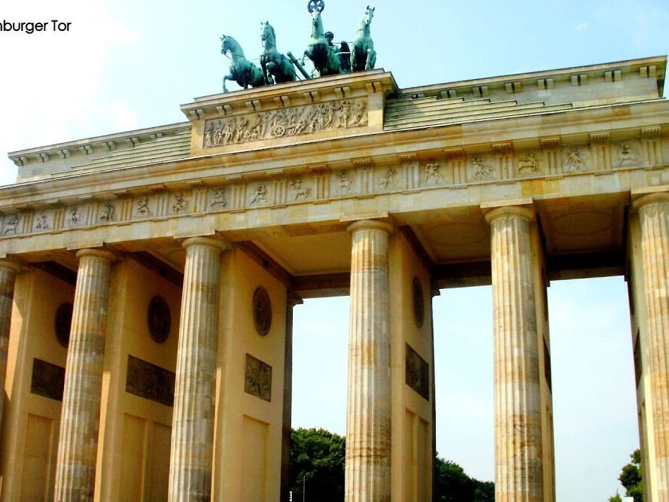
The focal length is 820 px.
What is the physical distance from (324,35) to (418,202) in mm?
7725

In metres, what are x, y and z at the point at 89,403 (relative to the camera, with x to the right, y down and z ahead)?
(-7.84, 4.90, 26.17)

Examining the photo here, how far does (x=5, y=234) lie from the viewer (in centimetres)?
2893

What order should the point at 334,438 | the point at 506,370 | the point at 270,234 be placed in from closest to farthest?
the point at 506,370
the point at 270,234
the point at 334,438

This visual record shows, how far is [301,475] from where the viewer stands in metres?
72.7

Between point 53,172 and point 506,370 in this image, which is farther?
point 53,172

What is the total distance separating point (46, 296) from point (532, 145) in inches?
720

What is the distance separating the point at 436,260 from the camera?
3064 cm

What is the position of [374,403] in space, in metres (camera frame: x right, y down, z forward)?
(1.10, 4.21, 22.67)

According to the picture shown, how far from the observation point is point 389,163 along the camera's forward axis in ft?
81.0

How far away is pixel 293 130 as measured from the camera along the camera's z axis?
2640cm

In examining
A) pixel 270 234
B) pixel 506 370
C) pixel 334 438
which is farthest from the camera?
pixel 334 438

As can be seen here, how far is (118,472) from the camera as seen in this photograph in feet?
86.3

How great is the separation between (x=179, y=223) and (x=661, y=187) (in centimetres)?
1443

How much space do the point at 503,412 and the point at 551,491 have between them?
12.5ft

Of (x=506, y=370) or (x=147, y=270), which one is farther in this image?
(x=147, y=270)

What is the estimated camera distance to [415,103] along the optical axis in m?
25.6

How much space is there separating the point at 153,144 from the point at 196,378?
8700mm

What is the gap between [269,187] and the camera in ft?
84.8

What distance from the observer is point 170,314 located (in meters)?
31.1

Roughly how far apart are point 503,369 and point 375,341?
366 cm

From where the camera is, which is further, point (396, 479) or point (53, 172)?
point (53, 172)

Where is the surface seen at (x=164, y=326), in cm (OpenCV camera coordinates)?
(-632, 280, 3040)
